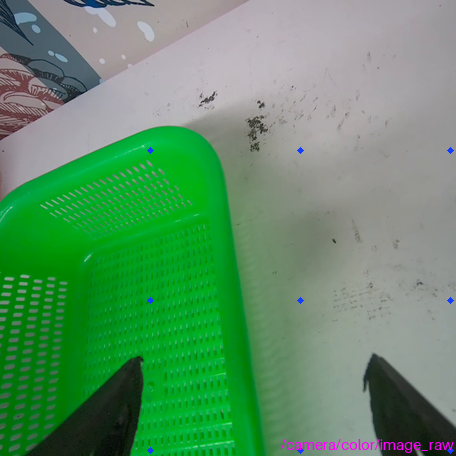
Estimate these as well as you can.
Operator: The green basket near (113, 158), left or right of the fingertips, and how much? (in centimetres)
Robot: 12.2 cm to the left.
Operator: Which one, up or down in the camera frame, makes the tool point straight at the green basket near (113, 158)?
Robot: Up.
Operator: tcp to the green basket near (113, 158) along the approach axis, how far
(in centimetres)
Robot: 16.3 cm.
